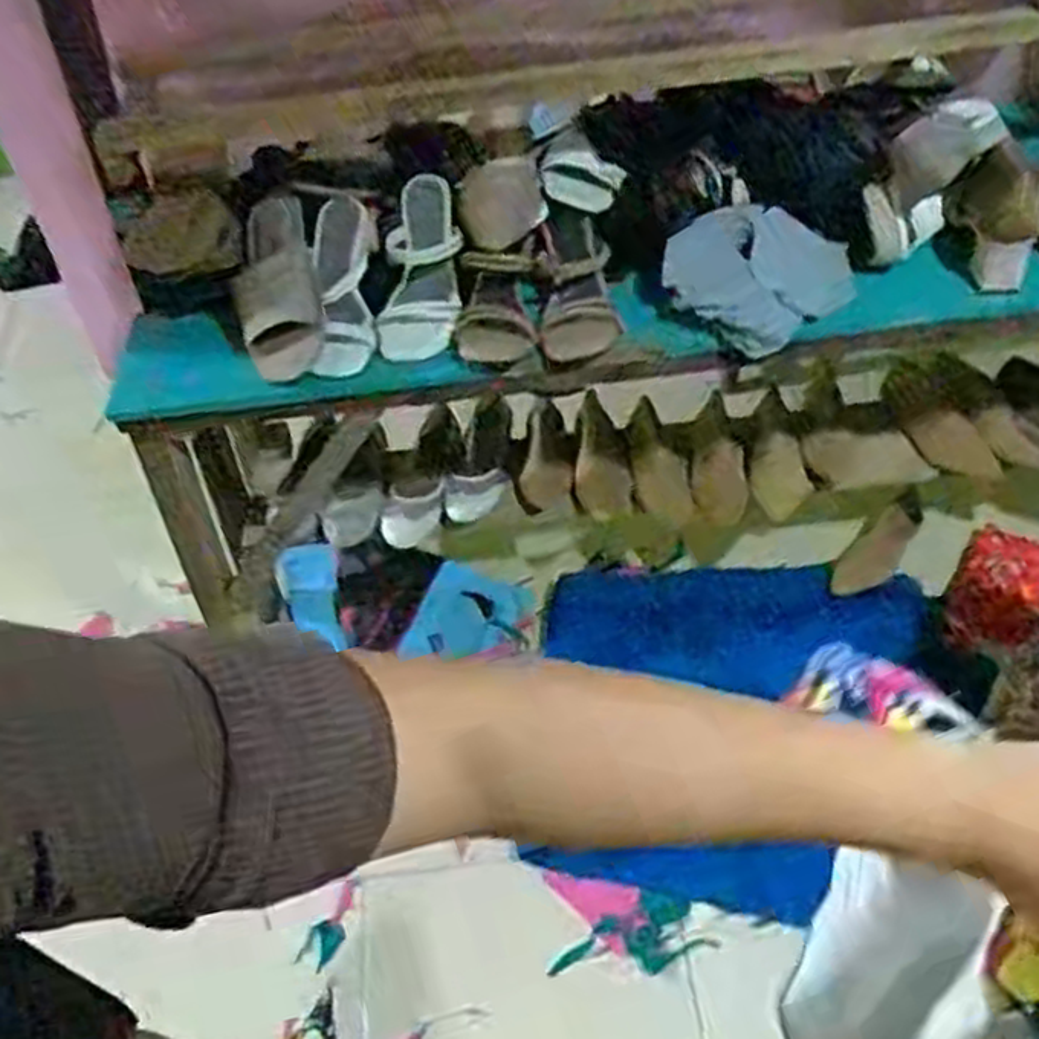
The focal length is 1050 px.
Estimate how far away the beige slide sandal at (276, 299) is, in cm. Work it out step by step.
Edge pixels: (257, 202), (292, 381)
Actual span ~ 21.2 cm
Span in pixels = sqrt((292 - 257)**2 + (381 - 202)**2) = 182 px
Distance from the camera = focal length * actual span / span in pixels = 1050 * 21.2 / 182 = 122.3 cm
